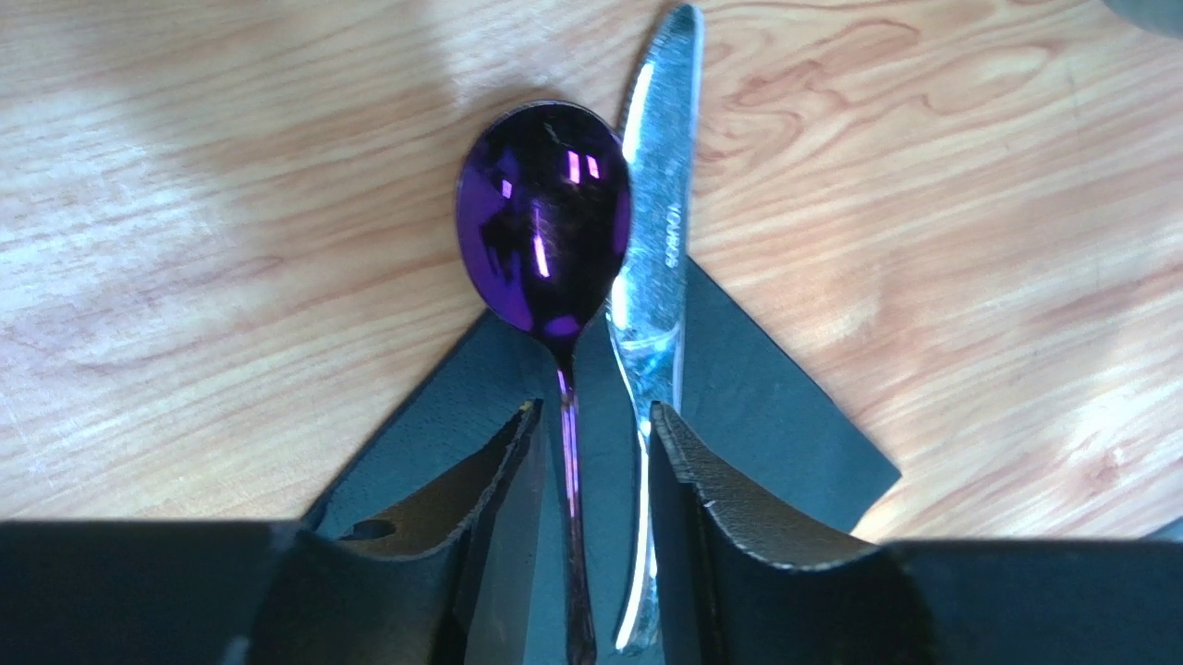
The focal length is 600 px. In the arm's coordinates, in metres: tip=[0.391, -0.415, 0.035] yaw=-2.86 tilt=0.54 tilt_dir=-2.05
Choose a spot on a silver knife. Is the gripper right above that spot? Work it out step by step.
Silver knife: at (647, 301)
Where the gripper would land: (575, 382)
Gap right in the picture ≈ 0.018 m
Gap up in the picture ≈ 0.023 m
Picture right, in the arm's axes = (cos(yaw), sin(yaw)) = (cos(-2.86), sin(-2.86)) = (-0.961, -0.278)
Picture up, in the arm's axes = (-sin(yaw), cos(yaw)) = (0.278, -0.961)
Move = gap right × picture right + gap up × picture up = 0.018 × (-0.961, -0.278) + 0.023 × (0.278, -0.961) = (-0.011, -0.027) m
Target = tip + move = (0.391, -0.415) + (-0.011, -0.027) = (0.380, -0.442) m
Distance to move = √((-0.011)² + (-0.027)²) = 0.029 m
Lined up (within 0.02 m)? 0.029 ≥ 0.02, so no
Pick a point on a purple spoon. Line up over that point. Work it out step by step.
Purple spoon: at (543, 195)
Where the gripper would land: (575, 382)
Gap right in the picture ≈ -0.014 m
Gap up in the picture ≈ 0.057 m
Picture right, in the arm's axes = (cos(yaw), sin(yaw)) = (cos(-2.86), sin(-2.86)) = (-0.961, -0.278)
Picture up, in the arm's axes = (-sin(yaw), cos(yaw)) = (0.278, -0.961)
Move = gap right × picture right + gap up × picture up = -0.014 × (-0.961, -0.278) + 0.057 × (0.278, -0.961) = (0.029, -0.051) m
Target = tip + move = (0.391, -0.415) + (0.029, -0.051) = (0.420, -0.466) m
Distance to move = √(0.029² + (-0.051)²) = 0.059 m
Lined up before moving (within 0.02 m)? 0.059 ≥ 0.02, so no
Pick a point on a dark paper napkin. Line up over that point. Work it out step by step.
Dark paper napkin: at (762, 414)
Where the gripper would land: (575, 382)
Gap right in the picture ≈ 0.065 m
Gap up in the picture ≈ -0.028 m
Picture right, in the arm's axes = (cos(yaw), sin(yaw)) = (cos(-2.86), sin(-2.86)) = (-0.961, -0.278)
Picture up, in the arm's axes = (-sin(yaw), cos(yaw)) = (0.278, -0.961)
Move = gap right × picture right + gap up × picture up = 0.065 × (-0.961, -0.278) + (-0.028) × (0.278, -0.961) = (-0.070, 0.009) m
Target = tip + move = (0.391, -0.415) + (-0.070, 0.009) = (0.321, -0.406) m
Distance to move = √((-0.070)² + 0.009²) = 0.071 m
Lined up before moving (within 0.02 m)? 0.071 ≥ 0.02, so no
